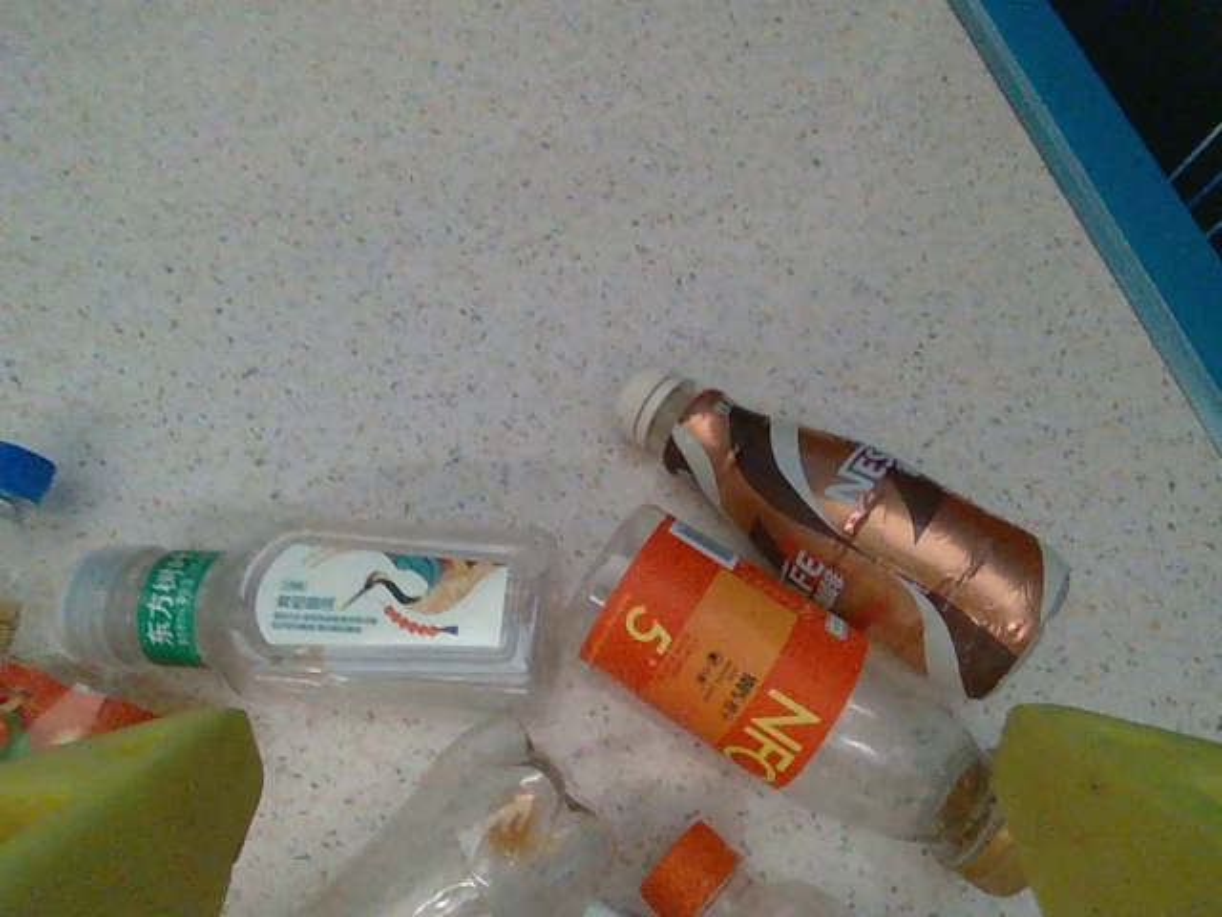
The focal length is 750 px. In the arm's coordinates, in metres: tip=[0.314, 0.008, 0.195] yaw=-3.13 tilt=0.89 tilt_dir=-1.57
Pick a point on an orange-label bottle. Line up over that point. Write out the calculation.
Orange-label bottle: pixel (749, 663)
Spot straight below the gripper: (620, 784)
Gap right in the picture ≈ 0.038 m
Gap up in the picture ≈ 0.032 m
Picture right, in the arm's axes = (cos(yaw), sin(yaw)) = (cos(-3.13), sin(-3.13)) = (-1.000, -0.012)
Picture up, in the arm's axes = (-sin(yaw), cos(yaw)) = (0.012, -1.000)
Move = gap right × picture right + gap up × picture up = 0.038 × (-1.000, -0.012) + 0.032 × (0.012, -1.000) = (-0.038, -0.032) m
Target = tip + move = (0.314, 0.008) + (-0.038, -0.032) = (0.276, -0.024) m
Distance to move = √((-0.038)² + (-0.032)²) = 0.050 m
Lined up to begin with (within 0.02 m)? 0.050 ≥ 0.02, so no
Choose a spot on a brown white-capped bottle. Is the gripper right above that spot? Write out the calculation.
Brown white-capped bottle: pixel (948, 583)
Spot straight below the gripper: (620, 784)
Gap right in the picture ≈ 0.102 m
Gap up in the picture ≈ 0.055 m
Picture right, in the arm's axes = (cos(yaw), sin(yaw)) = (cos(-3.13), sin(-3.13)) = (-1.000, -0.012)
Picture up, in the arm's axes = (-sin(yaw), cos(yaw)) = (0.012, -1.000)
Move = gap right × picture right + gap up × picture up = 0.102 × (-1.000, -0.012) + 0.055 × (0.012, -1.000) = (-0.101, -0.056) m
Target = tip + move = (0.314, 0.008) + (-0.101, -0.056) = (0.213, -0.048) m
Distance to move = √((-0.101)² + (-0.056)²) = 0.115 m
Lined up (within 0.02 m)? 0.115 ≥ 0.02, so no
